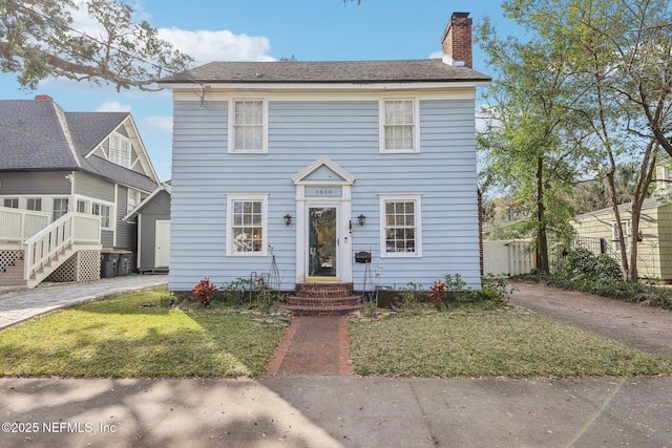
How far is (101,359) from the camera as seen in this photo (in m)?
4.83

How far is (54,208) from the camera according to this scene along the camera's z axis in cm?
1398

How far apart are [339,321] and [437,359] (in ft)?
9.69

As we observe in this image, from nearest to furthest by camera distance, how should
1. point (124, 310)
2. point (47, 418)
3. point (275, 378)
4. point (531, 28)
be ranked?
point (47, 418) → point (275, 378) → point (124, 310) → point (531, 28)

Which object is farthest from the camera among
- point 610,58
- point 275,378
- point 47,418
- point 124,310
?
point 610,58

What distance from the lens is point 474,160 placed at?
9.34 m

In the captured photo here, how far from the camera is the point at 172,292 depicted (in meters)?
9.23

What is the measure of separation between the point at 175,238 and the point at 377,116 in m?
6.24

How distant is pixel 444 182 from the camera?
366 inches

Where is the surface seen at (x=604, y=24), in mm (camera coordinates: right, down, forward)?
(7735, -5752, 10188)

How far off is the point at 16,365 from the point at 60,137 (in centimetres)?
1415

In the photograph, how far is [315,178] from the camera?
30.5 ft

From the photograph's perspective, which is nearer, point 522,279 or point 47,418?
point 47,418

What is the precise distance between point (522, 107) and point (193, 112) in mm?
12182

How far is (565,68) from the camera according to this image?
1261 cm

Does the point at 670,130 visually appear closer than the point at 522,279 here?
Yes

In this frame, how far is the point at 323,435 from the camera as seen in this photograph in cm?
312

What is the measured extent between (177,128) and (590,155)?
46.8ft

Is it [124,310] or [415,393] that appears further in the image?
[124,310]

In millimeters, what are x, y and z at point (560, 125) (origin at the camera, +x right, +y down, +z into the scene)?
(8188, -3605, 12906)

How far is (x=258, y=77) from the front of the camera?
966cm

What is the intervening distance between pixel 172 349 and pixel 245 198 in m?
4.86

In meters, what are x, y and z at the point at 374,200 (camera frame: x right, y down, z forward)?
(1.01, -0.61, 9.34)
